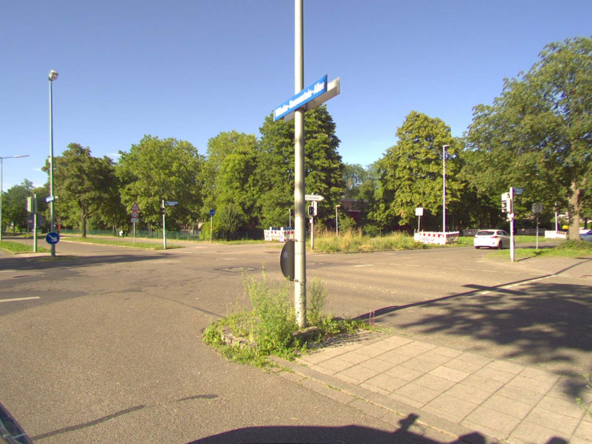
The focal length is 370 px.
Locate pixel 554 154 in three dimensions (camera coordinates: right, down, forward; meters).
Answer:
(13.37, -3.40, 19.68)

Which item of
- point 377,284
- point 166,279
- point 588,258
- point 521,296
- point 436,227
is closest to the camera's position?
point 521,296

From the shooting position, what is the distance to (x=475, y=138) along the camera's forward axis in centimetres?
2268

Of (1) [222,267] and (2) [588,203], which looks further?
(2) [588,203]

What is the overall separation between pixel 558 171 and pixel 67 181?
157 feet

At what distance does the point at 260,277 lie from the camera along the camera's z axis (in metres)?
11.1

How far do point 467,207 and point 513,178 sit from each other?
125 ft

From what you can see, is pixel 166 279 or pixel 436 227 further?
pixel 436 227

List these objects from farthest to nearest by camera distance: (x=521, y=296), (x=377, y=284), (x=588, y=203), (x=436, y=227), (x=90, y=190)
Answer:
(x=436, y=227) → (x=90, y=190) → (x=588, y=203) → (x=377, y=284) → (x=521, y=296)

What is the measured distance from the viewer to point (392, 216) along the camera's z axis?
51.2 metres

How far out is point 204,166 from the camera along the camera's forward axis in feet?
212

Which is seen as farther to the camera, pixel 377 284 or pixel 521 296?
pixel 377 284

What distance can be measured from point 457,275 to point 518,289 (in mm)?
3152

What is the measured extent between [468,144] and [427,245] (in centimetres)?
1130

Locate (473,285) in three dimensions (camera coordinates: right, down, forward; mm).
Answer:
(4734, 1651, 10086)

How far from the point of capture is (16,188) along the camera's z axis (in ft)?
254

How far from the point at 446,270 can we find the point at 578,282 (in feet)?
13.5

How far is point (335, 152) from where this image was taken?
148 feet

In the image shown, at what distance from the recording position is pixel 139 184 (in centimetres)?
4388

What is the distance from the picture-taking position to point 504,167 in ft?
74.9

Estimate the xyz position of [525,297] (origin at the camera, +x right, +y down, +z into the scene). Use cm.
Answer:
(508, 162, 840)

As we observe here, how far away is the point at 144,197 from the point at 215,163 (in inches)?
890

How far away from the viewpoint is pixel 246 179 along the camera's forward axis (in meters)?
47.6
